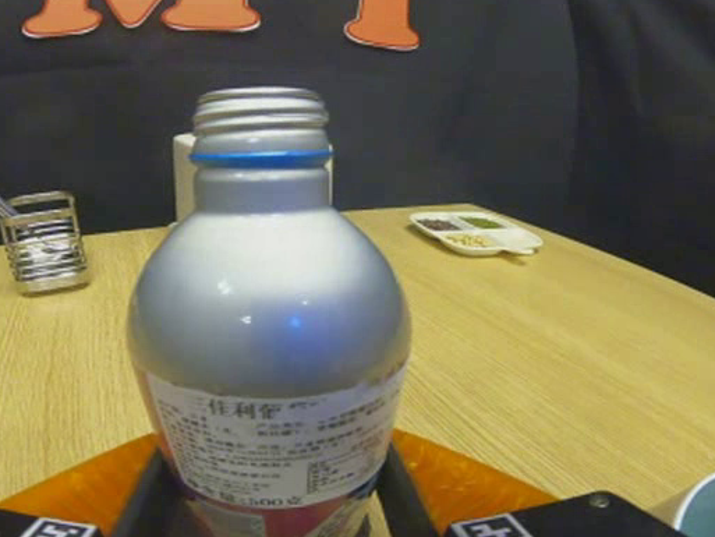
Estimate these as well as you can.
Do you have the bottle in sight? Yes
Could you figure out which of the surface at (38,162) and the surface at (215,289) is farther away? surface at (38,162)
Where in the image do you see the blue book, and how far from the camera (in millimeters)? Blue book not visible
